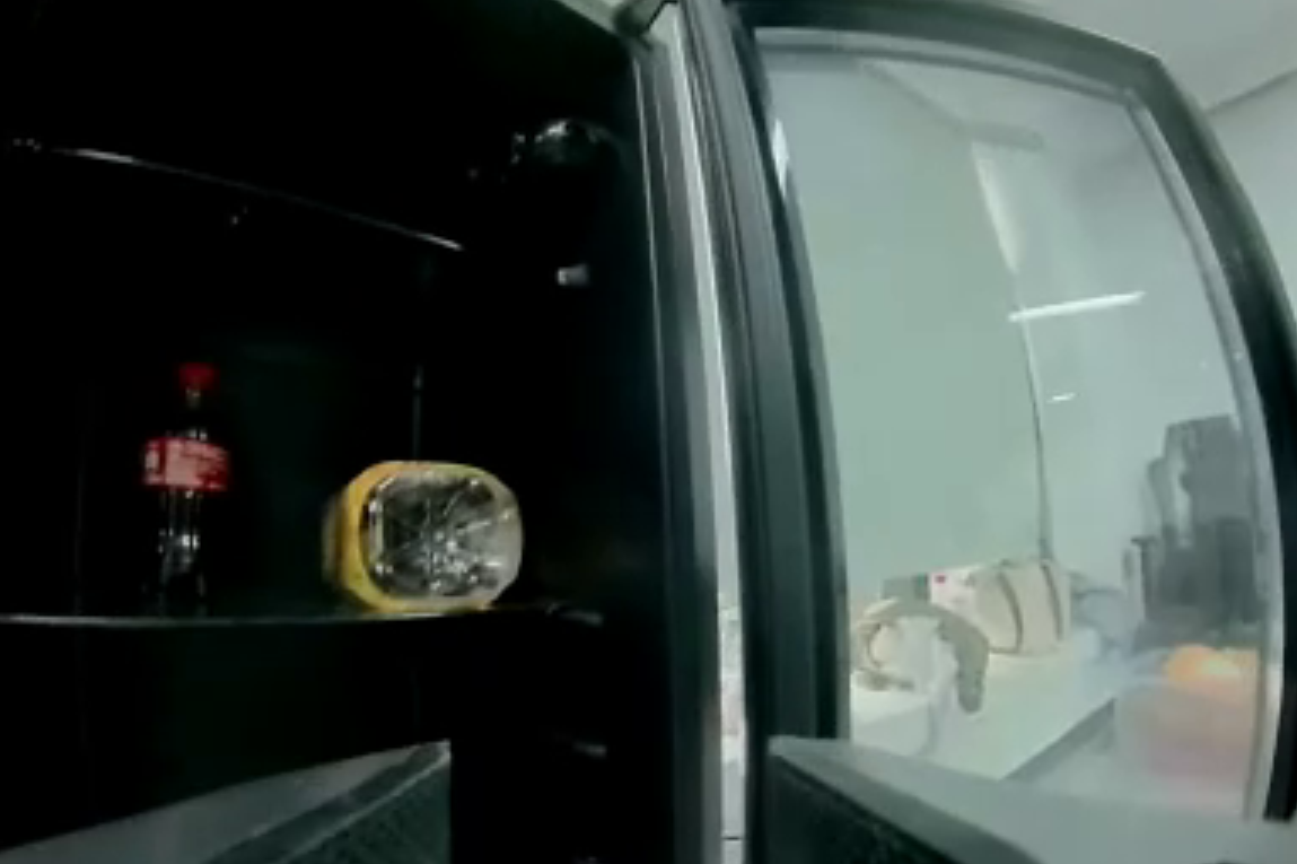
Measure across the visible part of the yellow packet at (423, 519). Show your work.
True span ≈ 8.8 cm
Edges: (423, 462), (423, 614)
Span in the image = 614 − 462 = 152 px
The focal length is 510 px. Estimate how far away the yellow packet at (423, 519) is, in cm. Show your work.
Distance = focal length × true span ÷ span in the image = 510 × 8.8 ÷ 152 = 29.5 cm
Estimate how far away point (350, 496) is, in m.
0.269
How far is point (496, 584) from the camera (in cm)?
30.6
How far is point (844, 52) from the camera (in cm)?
26.8
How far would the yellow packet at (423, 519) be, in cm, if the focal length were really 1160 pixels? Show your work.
Distance = focal length × true span ÷ span in the image = 1160 × 8.8 ÷ 152 = 67.2 cm
